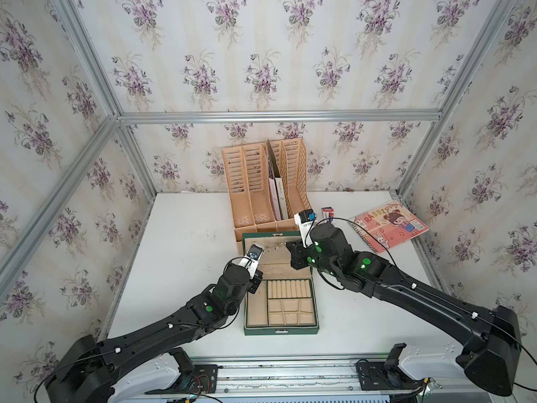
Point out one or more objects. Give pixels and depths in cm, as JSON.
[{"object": "books in file organizer", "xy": [278, 184], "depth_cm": 86.8}]
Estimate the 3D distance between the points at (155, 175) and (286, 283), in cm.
77.7
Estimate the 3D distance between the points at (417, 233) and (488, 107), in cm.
49.0
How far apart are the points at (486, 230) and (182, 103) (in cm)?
111.4
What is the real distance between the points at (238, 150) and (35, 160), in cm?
60.8
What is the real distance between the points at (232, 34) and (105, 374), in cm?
90.6
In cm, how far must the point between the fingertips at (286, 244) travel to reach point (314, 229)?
18.8
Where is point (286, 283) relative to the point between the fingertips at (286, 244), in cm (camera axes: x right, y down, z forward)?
0.6, 14.6, 12.7
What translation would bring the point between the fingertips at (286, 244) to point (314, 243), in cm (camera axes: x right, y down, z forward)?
4.5, -2.4, -19.1
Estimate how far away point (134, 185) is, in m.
1.116
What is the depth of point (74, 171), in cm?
73.7
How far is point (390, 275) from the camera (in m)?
0.509
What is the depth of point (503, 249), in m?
0.769
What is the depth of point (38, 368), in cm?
64.5
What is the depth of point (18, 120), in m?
0.602
